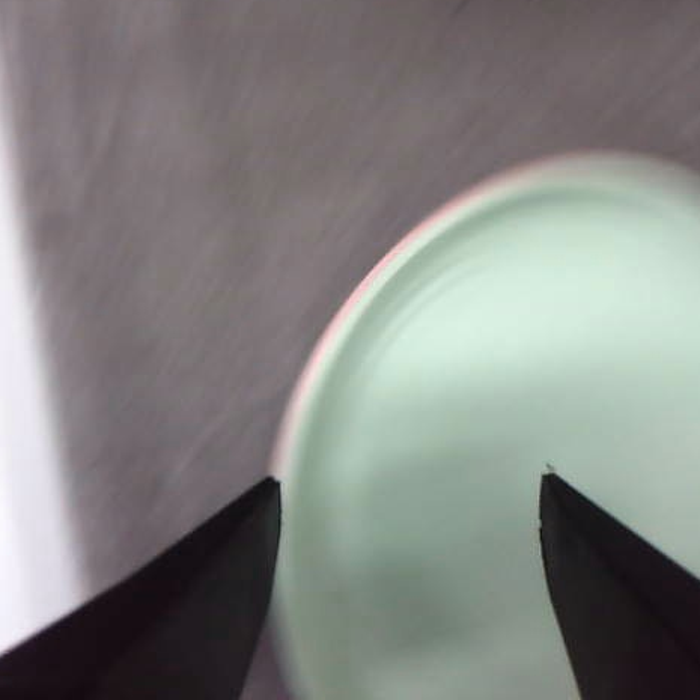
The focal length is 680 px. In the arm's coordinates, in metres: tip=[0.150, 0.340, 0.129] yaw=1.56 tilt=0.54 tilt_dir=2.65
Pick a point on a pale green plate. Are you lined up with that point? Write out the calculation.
Pale green plate: pixel (596, 316)
Spot straight below the gripper: (325, 456)
Error right in the image ≈ 0.099 m
Error up in the image ≈ 0.050 m
Image right, in the arm's axes = (cos(yaw), sin(yaw)) = (cos(1.56), sin(1.56)) = (0.011, 1.000)
Image up, in the arm's axes = (-sin(yaw), cos(yaw)) = (-1.000, 0.011)
Move = error right · image right + error up · image up = 0.099 · (0.011, 1.000) + 0.050 · (-1.000, 0.011) = (-0.049, 0.100) m
Goal = tip + move = (0.150, 0.340) + (-0.049, 0.100) = (0.101, 0.440) m
Distance to move = √((-0.049)² + 0.100²) = 0.111 m
Lined up (within 0.02 m)? 0.111 ≥ 0.02, so no
